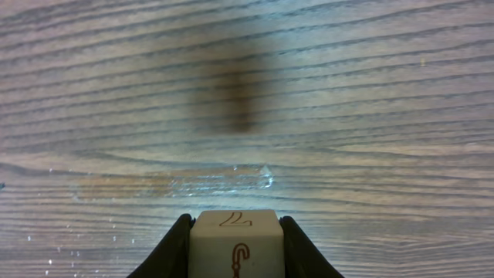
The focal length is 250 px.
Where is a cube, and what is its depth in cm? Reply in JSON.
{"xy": [235, 248], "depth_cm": 7.6}
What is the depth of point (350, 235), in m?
0.172
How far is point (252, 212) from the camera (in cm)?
9.6
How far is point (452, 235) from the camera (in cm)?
17.3
